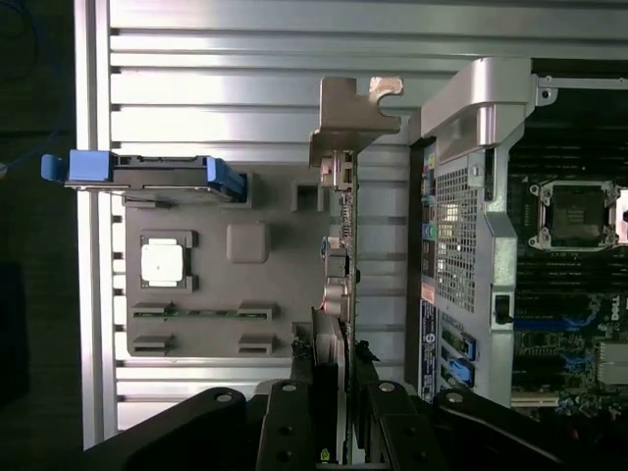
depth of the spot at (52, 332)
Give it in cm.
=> Its depth is about 127.4 cm.
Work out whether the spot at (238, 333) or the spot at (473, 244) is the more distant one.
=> The spot at (238, 333) is further.
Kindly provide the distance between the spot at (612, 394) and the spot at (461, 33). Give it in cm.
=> My estimate is 42.3 cm.
